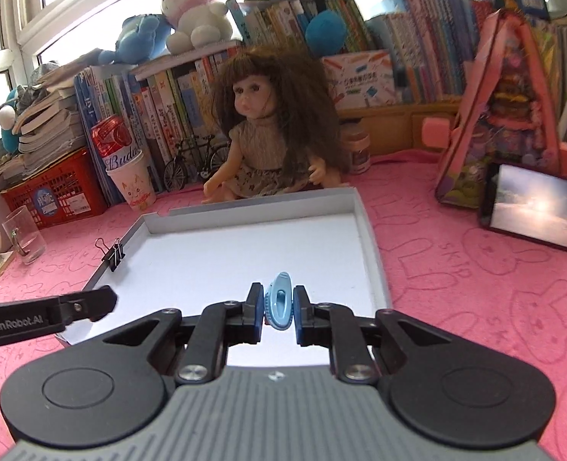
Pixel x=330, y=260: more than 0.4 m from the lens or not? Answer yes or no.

No.

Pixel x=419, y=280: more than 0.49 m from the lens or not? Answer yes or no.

No.

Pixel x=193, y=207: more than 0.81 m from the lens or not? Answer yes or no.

No.

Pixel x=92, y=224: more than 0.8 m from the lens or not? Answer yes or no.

No.

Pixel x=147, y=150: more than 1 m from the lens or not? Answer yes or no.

No.

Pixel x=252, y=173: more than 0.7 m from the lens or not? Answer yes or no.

No.

